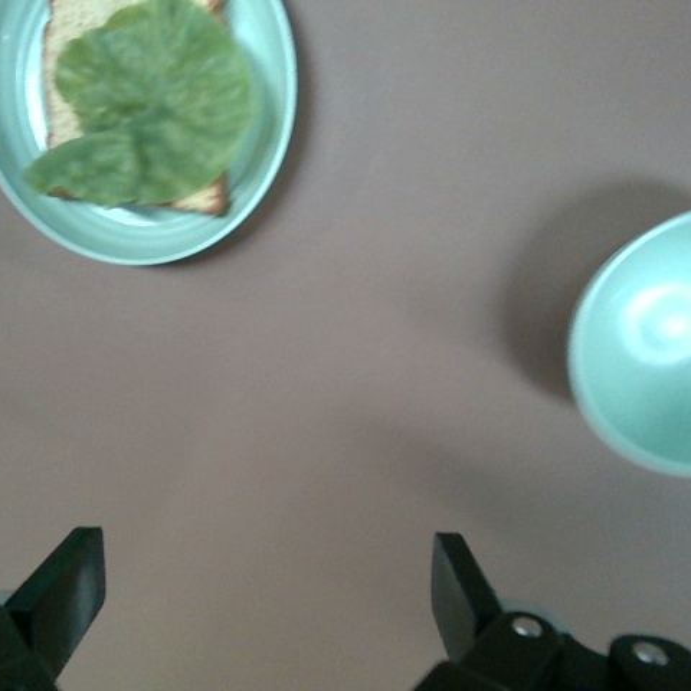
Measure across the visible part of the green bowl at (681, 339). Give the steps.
True size ≈ 12.5 cm
Edges: (662, 225), (662, 471)
Apparent size = 471 − 225 = 246 px
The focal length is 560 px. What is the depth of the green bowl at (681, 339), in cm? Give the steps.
Distance from the camera = focal length × true size ÷ apparent size = 560 × 12.5 ÷ 246 = 28.5 cm
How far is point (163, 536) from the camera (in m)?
0.42
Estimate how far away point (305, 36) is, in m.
0.31
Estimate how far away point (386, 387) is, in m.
0.36
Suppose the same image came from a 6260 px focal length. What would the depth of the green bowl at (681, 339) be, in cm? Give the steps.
Distance from the camera = focal length × true size ÷ apparent size = 6260 × 12.5 ÷ 246 = 318.1 cm
